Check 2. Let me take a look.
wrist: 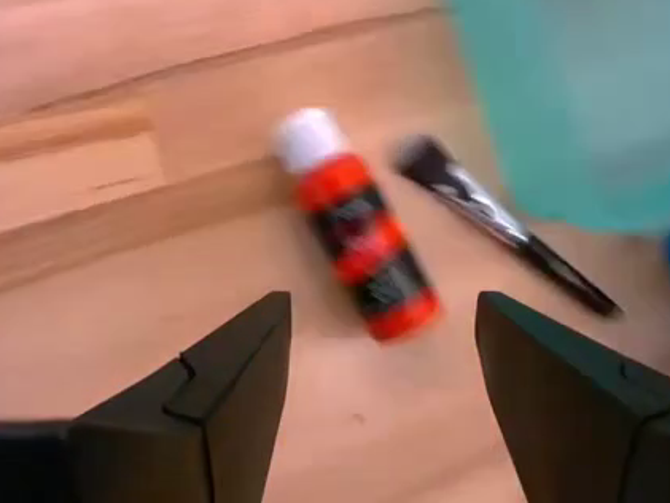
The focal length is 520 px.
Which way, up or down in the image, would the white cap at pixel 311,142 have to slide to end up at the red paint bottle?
Down
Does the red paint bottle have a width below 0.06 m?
Yes
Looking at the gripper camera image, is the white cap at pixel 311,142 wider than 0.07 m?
No
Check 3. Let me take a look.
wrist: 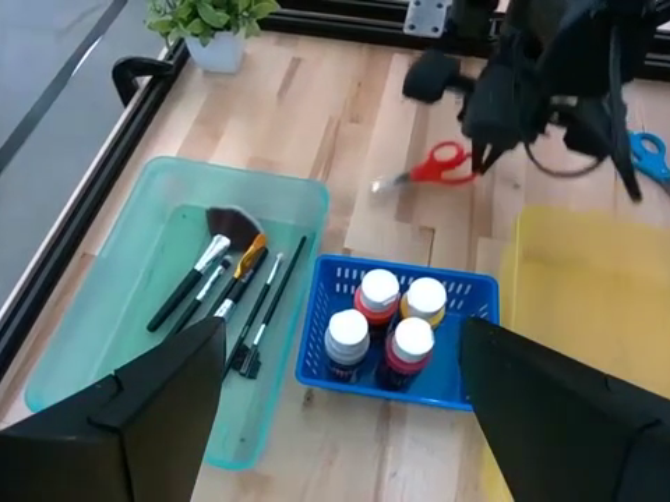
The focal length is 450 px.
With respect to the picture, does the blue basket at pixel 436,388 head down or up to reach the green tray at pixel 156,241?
Up
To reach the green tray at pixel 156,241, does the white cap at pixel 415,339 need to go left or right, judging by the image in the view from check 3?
Left
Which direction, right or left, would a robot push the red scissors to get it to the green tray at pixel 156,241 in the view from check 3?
Left
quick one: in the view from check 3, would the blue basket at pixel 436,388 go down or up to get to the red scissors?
Up
